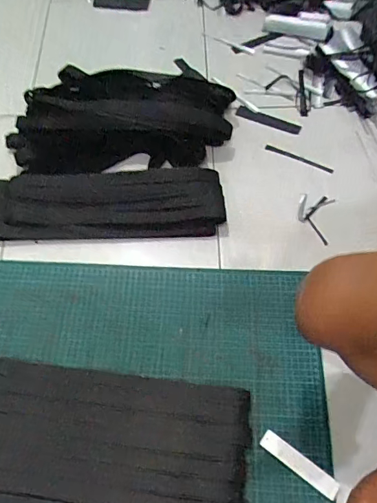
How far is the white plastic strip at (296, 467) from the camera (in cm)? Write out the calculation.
Endpoints: (263, 436), (337, 494)
Actual span ~ 13.4 cm
Span in pixels = sqrt((337 - 263)**2 + (494 - 436)**2) = 94 px
Focal length ~ 400 px
Distance = focal length * actual span / span in pixels = 400 * 13.4 / 94 = 57.0 cm
